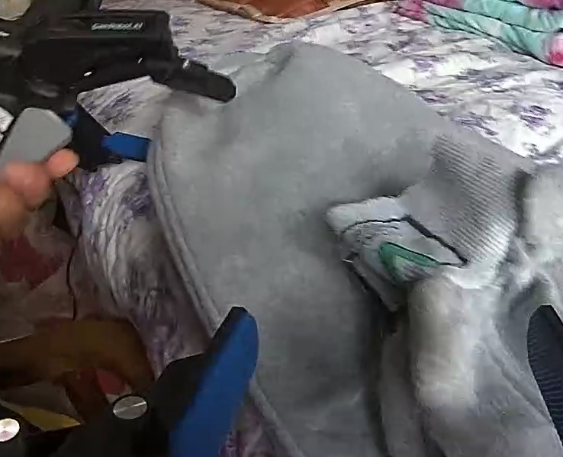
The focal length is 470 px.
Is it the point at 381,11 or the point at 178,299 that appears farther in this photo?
the point at 381,11

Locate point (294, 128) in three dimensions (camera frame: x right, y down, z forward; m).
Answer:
(0.008, -0.062, 0.292)

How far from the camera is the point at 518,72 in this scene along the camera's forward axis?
1.557 ft

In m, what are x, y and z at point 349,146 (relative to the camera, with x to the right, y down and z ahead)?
(0.040, -0.049, 0.276)

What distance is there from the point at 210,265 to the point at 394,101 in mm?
160

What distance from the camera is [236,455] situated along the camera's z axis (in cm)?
20.2

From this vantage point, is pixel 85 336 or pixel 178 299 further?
pixel 85 336

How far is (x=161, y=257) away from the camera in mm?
274

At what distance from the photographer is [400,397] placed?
15.4 cm

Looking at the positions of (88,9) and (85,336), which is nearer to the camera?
(88,9)

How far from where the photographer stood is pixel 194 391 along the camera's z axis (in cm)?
8.8

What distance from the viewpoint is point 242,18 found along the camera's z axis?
0.76 m

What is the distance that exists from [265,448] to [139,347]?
142mm

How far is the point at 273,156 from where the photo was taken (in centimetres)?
28.1

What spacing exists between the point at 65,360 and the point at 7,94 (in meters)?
0.20

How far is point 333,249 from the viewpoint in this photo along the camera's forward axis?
0.23 metres

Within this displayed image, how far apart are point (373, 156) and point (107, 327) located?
0.726 ft

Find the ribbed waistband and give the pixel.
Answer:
(467, 201)

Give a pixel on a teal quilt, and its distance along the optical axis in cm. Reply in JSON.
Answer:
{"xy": [543, 9], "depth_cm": 51.9}
